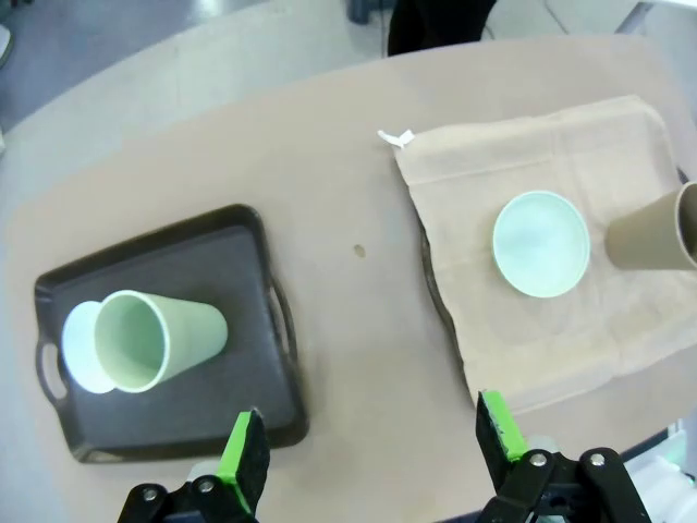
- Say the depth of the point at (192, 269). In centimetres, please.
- 44.8 cm
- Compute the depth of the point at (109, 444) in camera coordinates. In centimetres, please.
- 42.7 cm
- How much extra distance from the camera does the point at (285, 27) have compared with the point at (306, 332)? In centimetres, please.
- 91.4 cm
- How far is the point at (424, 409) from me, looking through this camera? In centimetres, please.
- 44.7 cm
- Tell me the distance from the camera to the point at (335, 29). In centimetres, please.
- 136.8 cm
